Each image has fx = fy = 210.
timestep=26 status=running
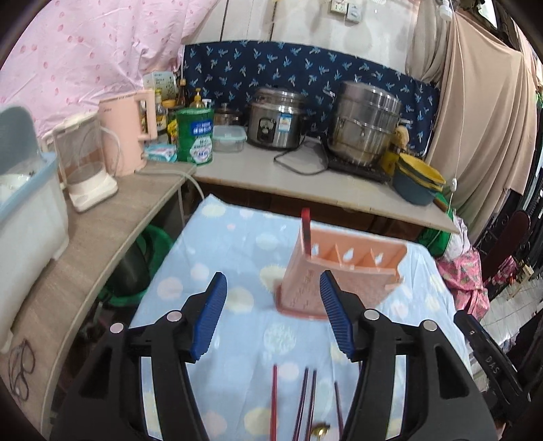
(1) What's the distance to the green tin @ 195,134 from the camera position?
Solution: 0.579 m.
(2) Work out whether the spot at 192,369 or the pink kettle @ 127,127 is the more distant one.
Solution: The pink kettle @ 127,127.
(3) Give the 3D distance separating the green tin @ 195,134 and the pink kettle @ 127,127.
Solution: 0.218 m.
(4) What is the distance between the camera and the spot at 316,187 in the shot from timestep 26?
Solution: 0.651 m.
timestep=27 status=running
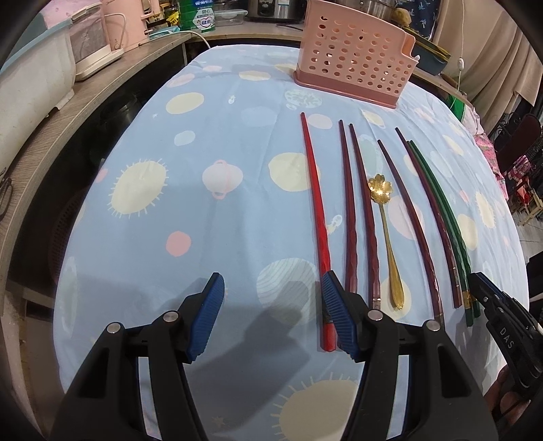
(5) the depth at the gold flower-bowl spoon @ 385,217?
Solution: 0.167 m.
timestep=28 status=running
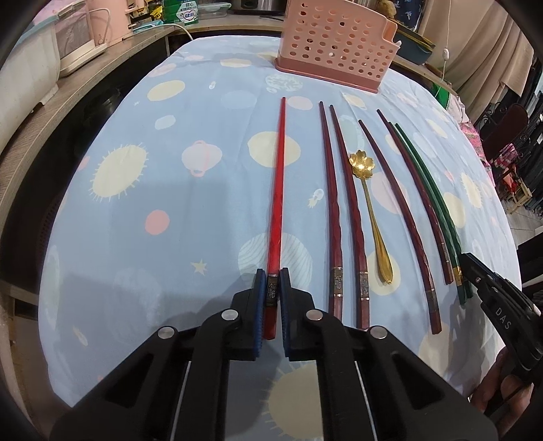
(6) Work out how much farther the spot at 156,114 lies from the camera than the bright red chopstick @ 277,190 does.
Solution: 0.029 m.
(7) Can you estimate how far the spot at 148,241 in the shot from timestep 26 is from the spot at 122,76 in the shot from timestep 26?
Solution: 0.648 m.
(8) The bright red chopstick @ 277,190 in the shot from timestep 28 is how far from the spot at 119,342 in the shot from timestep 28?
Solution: 0.160 m.
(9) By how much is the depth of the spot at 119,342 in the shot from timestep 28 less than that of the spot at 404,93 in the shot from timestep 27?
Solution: 0.240 m.
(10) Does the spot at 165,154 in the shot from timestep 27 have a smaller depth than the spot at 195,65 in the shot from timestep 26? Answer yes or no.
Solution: Yes.
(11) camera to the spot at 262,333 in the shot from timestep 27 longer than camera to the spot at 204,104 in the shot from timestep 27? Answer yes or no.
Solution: No.
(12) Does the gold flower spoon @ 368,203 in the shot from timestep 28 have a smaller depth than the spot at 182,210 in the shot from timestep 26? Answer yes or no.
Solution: Yes.
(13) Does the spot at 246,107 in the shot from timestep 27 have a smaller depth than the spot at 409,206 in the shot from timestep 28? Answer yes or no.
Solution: No.
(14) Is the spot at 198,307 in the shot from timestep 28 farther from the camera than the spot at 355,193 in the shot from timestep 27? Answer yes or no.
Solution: No.
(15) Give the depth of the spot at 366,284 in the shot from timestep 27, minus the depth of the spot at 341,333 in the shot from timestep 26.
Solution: 0.059 m.
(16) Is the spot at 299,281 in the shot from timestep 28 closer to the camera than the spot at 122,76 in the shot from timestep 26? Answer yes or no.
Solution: Yes.
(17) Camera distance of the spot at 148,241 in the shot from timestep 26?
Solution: 0.610 m.
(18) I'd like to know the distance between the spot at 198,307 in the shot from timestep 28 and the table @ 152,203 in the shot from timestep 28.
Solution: 0.084 m.
